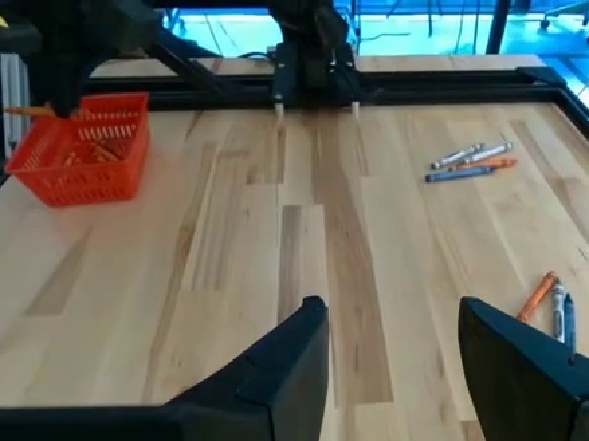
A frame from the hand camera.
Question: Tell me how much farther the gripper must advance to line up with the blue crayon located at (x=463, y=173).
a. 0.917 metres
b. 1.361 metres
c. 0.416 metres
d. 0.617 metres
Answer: c.

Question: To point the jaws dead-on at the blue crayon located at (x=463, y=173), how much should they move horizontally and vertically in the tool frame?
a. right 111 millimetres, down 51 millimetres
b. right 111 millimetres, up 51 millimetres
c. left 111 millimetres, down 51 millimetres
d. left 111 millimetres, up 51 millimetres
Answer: a.

